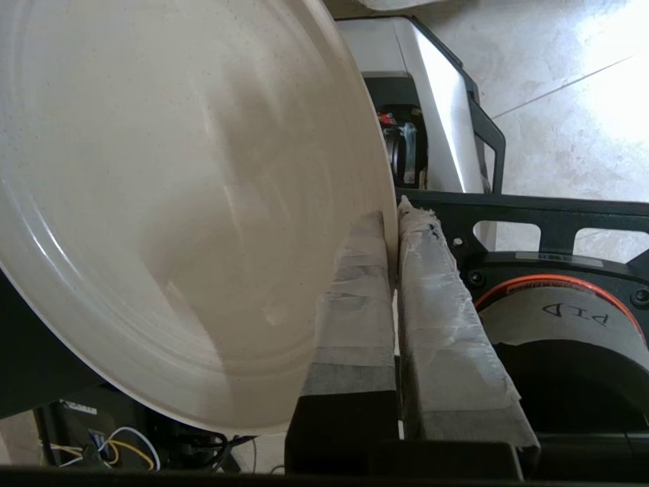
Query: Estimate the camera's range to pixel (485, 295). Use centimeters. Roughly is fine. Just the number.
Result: 23
